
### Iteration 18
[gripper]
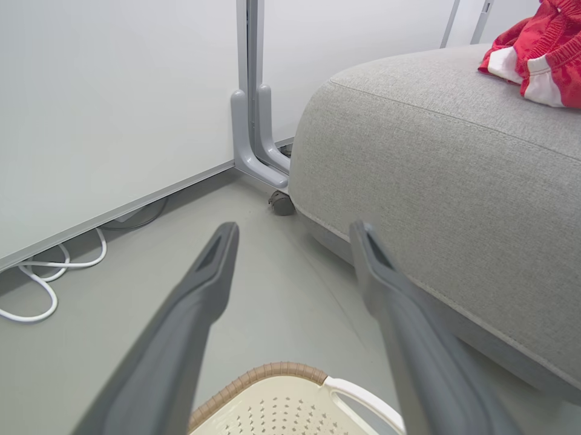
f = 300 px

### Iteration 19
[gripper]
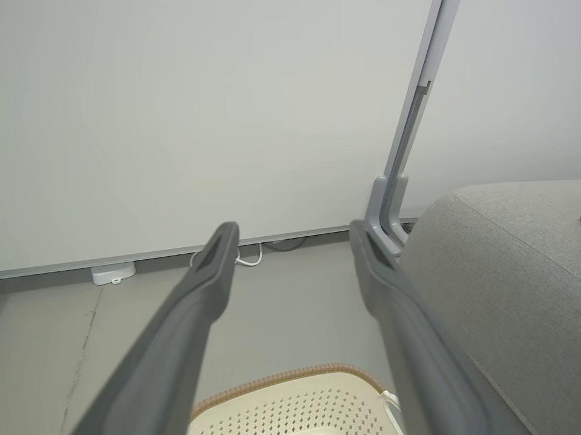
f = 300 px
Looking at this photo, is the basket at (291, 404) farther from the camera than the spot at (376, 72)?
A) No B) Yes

A)

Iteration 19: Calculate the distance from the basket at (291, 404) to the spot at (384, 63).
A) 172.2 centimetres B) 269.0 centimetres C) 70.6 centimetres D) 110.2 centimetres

C)

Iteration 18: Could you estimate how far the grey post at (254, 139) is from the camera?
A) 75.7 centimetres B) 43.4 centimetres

A)

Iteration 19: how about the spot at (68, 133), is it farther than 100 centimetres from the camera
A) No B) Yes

A)

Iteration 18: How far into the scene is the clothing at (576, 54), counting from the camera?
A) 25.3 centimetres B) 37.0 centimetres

A)

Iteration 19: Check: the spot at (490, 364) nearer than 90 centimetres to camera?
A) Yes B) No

A)

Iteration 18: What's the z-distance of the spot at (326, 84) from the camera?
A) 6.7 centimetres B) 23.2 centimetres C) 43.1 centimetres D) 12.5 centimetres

C)

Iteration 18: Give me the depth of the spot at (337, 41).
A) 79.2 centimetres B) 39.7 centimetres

A)

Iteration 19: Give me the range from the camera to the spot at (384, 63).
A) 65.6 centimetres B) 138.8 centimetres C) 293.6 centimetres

A)

